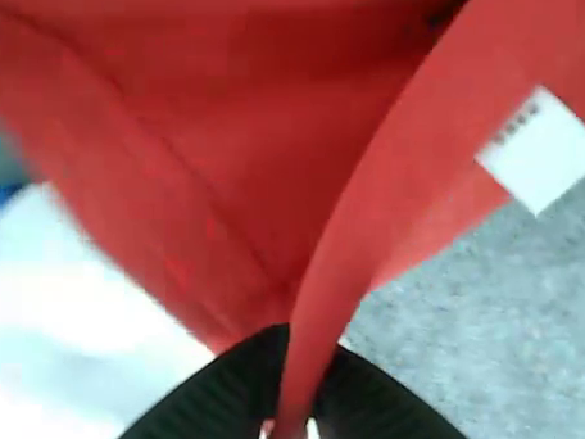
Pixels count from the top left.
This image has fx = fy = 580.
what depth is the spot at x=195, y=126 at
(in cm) Approx. 13.4cm.
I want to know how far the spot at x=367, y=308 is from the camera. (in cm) Approx. 16.5cm.
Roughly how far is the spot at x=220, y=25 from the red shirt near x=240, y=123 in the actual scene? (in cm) Approx. 2.1cm.
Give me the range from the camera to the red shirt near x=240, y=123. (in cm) Approx. 13.4cm.
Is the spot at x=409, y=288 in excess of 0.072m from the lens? Yes.
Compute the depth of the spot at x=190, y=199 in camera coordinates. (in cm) Approx. 13.7cm.
